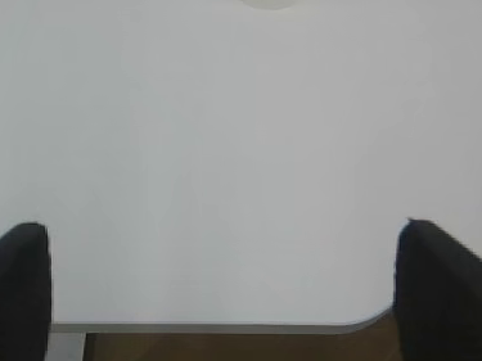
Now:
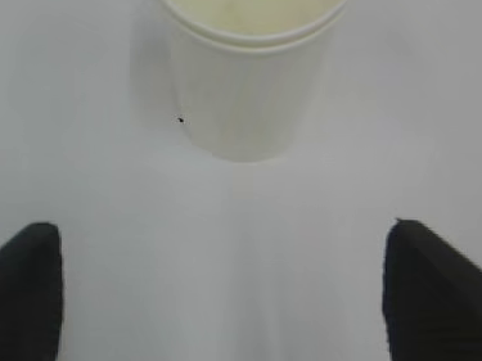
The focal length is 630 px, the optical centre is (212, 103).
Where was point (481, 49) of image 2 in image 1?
out of view
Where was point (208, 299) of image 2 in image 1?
[248, 66]
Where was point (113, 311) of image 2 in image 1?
[201, 68]
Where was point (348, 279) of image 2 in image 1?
[319, 61]
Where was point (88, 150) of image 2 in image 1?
out of view
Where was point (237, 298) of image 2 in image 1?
[262, 66]
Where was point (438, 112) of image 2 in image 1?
out of view
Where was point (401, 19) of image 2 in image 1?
out of view
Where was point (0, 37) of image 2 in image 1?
out of view
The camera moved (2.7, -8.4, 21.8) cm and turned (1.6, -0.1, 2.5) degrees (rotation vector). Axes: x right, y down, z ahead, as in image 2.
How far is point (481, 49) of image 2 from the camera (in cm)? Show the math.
Same point in image 1: out of view, so can't triangulate
Depth ≈ 29.7 cm
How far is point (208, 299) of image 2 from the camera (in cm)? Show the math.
Same point in image 1: (248, 66)
Lens distortion: small
Corrected for the turn = (248, 66) rotated by (-1.6, 0.1, -2.5) degrees = (248, 82)
Shift in y = 82 - 299 = -217 px
Pixels from centre = 82 - 103 = -21 px
Depth = (focal length · move down - pixels from centre · move ahead) / shift = (630 · (-8.4) - (-21) · 21.8) / (-217) = (-5292 - (-457.8)) / (-217) = -4834.2 / (-217) = 22.3 cm
